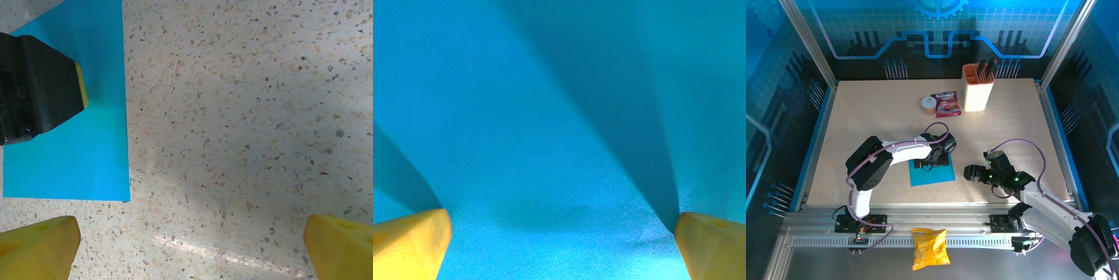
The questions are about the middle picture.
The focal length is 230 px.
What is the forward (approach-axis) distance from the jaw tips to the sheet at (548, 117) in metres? 0.010 m
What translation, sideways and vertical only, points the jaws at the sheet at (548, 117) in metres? Left 0.006 m, then up 0.042 m
